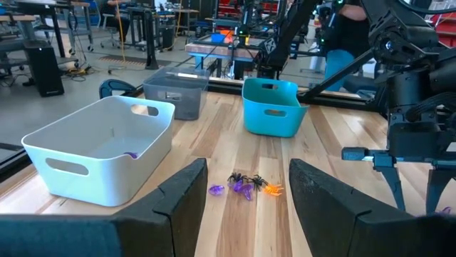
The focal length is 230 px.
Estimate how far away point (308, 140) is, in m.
0.52
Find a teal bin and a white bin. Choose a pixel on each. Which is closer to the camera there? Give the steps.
Teal bin: pixel (274, 111), depth ≈ 50.6 cm
White bin: pixel (80, 164), depth ≈ 28.5 cm
Depths: 28.5 < 50.6
Closer: white bin
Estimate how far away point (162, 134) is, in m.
0.38
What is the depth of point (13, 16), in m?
2.82
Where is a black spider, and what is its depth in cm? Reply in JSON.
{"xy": [257, 180], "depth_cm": 37.2}
